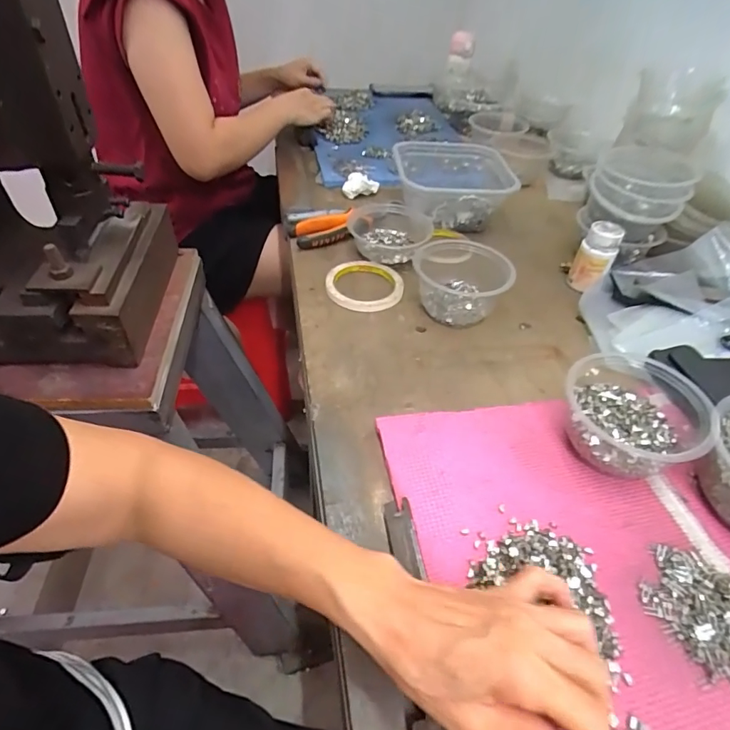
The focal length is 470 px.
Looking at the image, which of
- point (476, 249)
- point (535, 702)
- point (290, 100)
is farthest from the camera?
point (290, 100)

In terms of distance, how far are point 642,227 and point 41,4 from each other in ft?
2.179

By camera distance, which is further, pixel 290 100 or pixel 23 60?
pixel 290 100

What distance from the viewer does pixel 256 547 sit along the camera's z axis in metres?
0.298

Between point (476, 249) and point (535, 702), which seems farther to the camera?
point (476, 249)

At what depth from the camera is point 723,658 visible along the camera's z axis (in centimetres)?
30.7

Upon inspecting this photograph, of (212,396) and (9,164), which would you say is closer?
(9,164)

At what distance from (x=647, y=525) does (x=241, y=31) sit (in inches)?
44.18

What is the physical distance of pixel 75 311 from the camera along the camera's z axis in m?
0.473

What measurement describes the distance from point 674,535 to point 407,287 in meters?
0.380

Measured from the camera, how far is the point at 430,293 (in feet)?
1.852

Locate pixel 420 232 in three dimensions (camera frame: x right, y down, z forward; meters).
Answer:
(0.079, -0.191, 0.671)

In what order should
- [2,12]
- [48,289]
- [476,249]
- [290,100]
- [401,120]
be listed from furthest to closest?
1. [401,120]
2. [290,100]
3. [476,249]
4. [48,289]
5. [2,12]

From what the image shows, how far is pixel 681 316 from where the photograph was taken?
569 mm

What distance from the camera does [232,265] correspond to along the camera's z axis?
966mm

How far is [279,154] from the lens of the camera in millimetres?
831

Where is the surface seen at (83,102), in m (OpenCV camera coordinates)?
(-0.271, -0.253, 0.451)

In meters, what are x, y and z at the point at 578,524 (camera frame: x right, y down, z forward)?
(0.170, 0.127, 0.374)

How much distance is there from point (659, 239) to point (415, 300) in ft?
1.088

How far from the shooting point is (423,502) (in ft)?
1.250

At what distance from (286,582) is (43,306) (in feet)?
1.248

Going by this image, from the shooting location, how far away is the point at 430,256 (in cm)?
62.2

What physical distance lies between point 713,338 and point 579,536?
0.350 m
